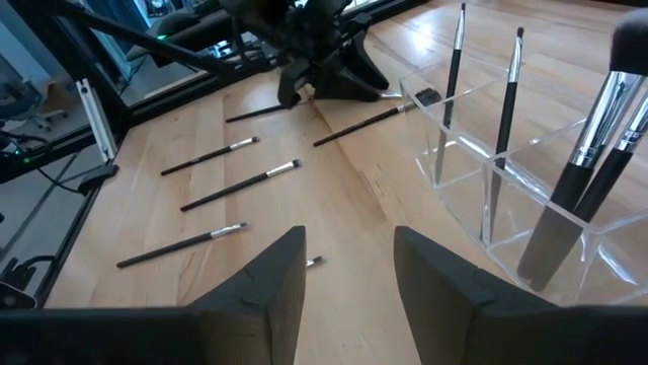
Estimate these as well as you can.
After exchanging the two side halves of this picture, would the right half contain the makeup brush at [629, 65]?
No.
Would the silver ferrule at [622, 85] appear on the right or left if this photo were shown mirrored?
Left.
